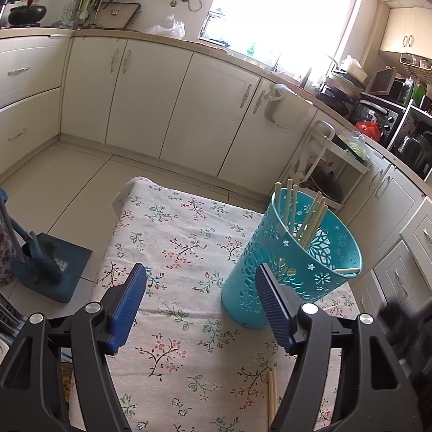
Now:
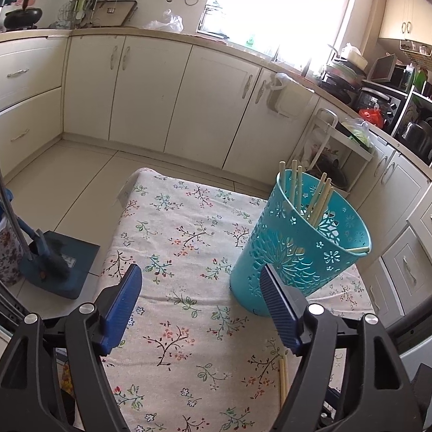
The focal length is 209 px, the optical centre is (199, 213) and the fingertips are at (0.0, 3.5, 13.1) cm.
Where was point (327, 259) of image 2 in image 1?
[318, 280]
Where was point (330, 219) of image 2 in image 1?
[323, 237]
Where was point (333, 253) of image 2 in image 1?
[323, 275]
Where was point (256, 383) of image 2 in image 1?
[245, 394]
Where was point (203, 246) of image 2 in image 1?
[196, 259]
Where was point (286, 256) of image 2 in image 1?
[278, 275]
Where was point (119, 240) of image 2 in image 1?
[113, 250]
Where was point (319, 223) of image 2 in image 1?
[312, 240]
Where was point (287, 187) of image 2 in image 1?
[281, 207]
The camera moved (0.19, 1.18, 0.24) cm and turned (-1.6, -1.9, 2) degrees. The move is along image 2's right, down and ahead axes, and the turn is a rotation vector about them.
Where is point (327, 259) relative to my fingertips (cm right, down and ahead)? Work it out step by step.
Same point in image 1: (318, 280)
Lens distortion: too large to triangulate
Estimated depth ≈ 15.2 cm
Right of the camera ≈ 11.0 cm
Down from the camera ≈ 4.0 cm
Offset = (right, down, depth) - fingertips = (11.0, 4.0, 15.2) - (0.0, 3.5, 13.1) = (11.0, 0.5, 2.1) cm
Between the fingers? no
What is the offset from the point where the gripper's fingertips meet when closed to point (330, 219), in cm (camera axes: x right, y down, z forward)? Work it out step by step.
Same point in image 1: (323, 237)
Lens distortion: too large to triangulate
Estimated depth ≈ 24.2 cm
Right of the camera ≈ 17.7 cm
Down from the camera ≈ 0.8 cm
Offset = (right, down, depth) - fingertips = (17.7, 0.8, 24.2) - (0.0, 3.5, 13.1) = (17.7, -2.7, 11.1) cm
Between the fingers? no
